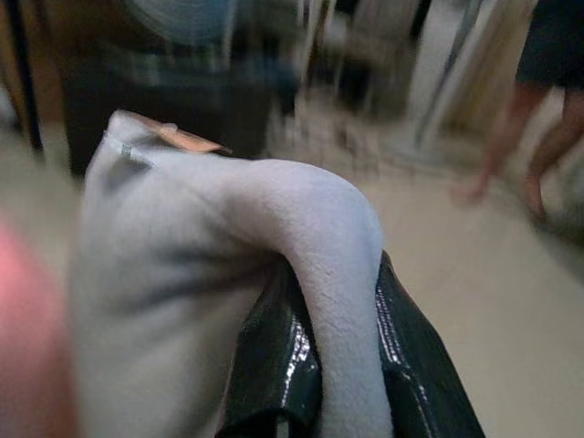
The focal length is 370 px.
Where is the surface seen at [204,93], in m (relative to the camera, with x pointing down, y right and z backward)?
(-0.296, -0.213, -0.867)

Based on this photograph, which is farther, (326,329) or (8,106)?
(8,106)

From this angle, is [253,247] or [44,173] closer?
[253,247]

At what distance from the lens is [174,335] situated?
102 millimetres

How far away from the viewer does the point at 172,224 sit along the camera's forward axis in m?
0.108

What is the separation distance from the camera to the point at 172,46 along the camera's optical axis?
0.973 m

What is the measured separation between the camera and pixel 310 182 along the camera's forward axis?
7.5cm

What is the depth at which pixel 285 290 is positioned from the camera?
6.4 centimetres

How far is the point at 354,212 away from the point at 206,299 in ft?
0.166

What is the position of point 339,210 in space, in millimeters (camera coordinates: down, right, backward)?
(-2, 8, -71)

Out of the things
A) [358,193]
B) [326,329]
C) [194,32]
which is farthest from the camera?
[194,32]

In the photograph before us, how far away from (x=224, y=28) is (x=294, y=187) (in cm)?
101.7

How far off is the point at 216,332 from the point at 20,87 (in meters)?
1.080

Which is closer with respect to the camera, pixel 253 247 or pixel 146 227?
pixel 253 247

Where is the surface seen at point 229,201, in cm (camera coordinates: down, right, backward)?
(-0.5, -1.6, -9.2)

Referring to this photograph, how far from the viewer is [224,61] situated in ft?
3.431

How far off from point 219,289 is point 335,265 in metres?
0.046

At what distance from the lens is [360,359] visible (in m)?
0.057

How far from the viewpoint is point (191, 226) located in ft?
0.335

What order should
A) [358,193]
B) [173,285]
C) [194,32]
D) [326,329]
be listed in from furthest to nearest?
[194,32]
[173,285]
[358,193]
[326,329]

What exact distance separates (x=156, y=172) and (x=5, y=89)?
1180mm

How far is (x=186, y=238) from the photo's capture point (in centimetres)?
10.2

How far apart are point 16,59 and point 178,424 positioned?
42.52 inches
